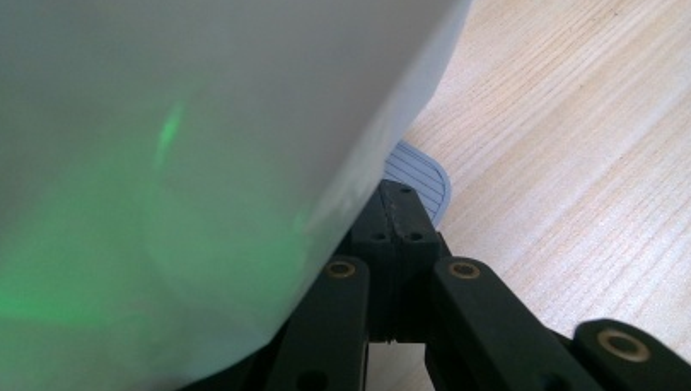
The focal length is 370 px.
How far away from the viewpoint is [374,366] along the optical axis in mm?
110

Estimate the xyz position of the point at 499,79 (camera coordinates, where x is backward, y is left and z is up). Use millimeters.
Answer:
(-146, -61, 46)

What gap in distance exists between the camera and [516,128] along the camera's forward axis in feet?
0.448

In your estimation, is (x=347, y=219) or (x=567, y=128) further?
(x=567, y=128)

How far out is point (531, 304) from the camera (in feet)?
0.367

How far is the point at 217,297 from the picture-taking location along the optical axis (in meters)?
0.062

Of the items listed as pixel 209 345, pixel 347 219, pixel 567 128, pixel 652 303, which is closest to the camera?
pixel 209 345

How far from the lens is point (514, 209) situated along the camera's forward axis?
12.5 centimetres

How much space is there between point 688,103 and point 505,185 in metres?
0.075

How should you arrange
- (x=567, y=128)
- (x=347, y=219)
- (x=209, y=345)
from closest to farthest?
(x=209, y=345)
(x=347, y=219)
(x=567, y=128)

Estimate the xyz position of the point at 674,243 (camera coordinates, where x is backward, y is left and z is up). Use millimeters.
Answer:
(-114, -103, -15)

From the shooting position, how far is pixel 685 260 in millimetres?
112

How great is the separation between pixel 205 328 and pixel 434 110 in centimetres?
11.6

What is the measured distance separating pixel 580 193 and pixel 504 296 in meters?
0.085

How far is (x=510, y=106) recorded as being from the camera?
140mm

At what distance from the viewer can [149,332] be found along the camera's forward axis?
0.189 ft

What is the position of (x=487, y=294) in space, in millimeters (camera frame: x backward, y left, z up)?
(-61, -24, -16)

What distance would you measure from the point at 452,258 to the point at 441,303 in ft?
0.034

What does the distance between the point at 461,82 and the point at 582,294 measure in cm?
8.7

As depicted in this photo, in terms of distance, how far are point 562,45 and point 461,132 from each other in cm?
6.0

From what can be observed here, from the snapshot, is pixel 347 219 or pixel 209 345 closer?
pixel 209 345

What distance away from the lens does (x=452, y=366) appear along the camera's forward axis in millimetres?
63

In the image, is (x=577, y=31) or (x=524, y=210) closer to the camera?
(x=524, y=210)
